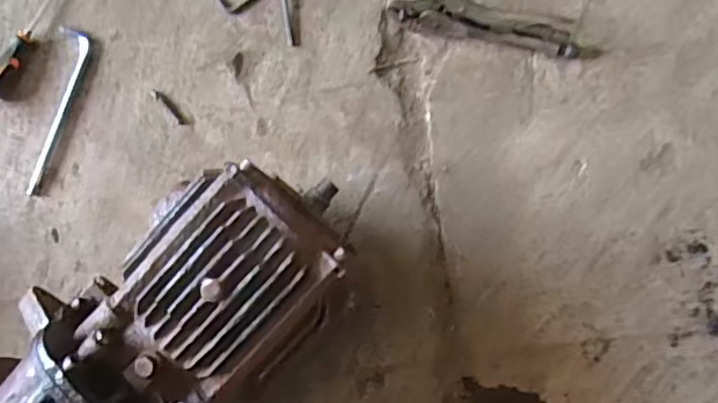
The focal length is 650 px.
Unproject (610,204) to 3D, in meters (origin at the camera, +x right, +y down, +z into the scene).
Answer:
(0.295, 0.006, 0.815)

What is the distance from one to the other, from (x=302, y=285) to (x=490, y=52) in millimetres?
391

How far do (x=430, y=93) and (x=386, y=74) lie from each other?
0.059 m

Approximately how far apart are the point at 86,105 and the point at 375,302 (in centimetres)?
46.1

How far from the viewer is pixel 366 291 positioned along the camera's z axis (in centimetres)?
82.1

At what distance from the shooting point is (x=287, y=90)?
32.64 inches

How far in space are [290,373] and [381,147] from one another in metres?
0.313

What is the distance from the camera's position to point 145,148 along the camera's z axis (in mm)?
835

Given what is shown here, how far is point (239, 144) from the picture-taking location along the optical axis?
82.5 cm

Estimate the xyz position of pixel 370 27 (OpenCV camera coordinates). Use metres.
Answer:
(0.010, -0.212, 0.825)

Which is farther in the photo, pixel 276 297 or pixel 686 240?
pixel 686 240

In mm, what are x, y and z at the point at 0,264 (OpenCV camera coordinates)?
(-496, 86, 842)

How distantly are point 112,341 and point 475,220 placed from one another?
1.487 ft

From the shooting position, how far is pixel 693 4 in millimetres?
812

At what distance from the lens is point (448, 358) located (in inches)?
31.92

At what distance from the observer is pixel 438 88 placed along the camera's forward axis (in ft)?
2.696

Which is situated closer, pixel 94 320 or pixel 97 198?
pixel 94 320

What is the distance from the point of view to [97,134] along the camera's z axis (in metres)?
0.838

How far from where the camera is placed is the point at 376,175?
2.708 ft

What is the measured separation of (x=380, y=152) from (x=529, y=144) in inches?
7.03

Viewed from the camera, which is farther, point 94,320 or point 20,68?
point 20,68
